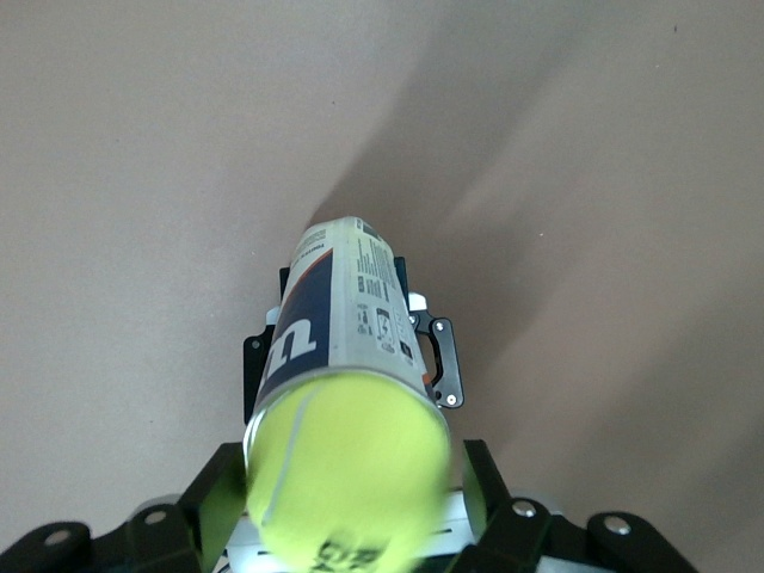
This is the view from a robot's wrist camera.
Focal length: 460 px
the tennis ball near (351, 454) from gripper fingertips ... 39 millimetres.
